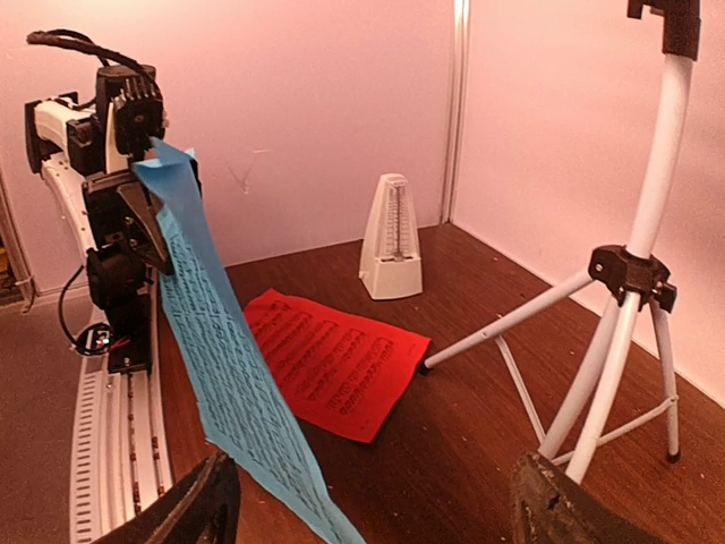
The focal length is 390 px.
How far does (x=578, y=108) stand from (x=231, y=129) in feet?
2.155

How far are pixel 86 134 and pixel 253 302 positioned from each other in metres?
0.392

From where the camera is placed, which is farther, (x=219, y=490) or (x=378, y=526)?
(x=378, y=526)

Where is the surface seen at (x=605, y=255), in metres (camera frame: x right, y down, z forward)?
(0.167, -0.010, 0.236)

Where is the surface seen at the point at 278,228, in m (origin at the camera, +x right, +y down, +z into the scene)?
(-0.194, -0.089, 0.812)

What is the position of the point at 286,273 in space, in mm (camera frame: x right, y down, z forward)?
(-157, 8, 725)

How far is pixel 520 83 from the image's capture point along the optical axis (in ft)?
2.288

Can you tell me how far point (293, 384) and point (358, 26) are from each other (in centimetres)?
69.2

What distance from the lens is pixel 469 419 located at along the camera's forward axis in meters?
0.429

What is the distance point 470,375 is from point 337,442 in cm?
20.4

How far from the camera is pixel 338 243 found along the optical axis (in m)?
0.895

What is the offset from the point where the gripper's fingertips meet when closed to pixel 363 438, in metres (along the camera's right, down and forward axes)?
(-0.007, 0.135, 0.313)

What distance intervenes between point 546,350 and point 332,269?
1.377ft

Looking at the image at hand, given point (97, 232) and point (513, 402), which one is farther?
point (513, 402)

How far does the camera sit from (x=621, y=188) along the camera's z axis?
55.3cm

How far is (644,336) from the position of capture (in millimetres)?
550

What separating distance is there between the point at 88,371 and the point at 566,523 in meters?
0.605

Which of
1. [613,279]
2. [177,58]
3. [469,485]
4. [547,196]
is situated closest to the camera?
[613,279]

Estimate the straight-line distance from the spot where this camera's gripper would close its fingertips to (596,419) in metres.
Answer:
0.185

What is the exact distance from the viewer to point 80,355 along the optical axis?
47.5 centimetres

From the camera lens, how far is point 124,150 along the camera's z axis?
229 mm

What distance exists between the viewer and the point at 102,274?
1.423ft

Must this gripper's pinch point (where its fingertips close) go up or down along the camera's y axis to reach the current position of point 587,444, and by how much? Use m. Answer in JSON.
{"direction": "down", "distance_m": 0.057}

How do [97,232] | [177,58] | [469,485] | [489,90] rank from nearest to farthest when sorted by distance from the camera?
[97,232]
[469,485]
[177,58]
[489,90]

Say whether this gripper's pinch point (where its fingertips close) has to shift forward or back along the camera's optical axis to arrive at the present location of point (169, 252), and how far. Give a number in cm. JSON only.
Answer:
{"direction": "forward", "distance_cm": 14.1}

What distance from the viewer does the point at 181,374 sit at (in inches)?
18.69

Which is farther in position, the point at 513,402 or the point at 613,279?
the point at 513,402
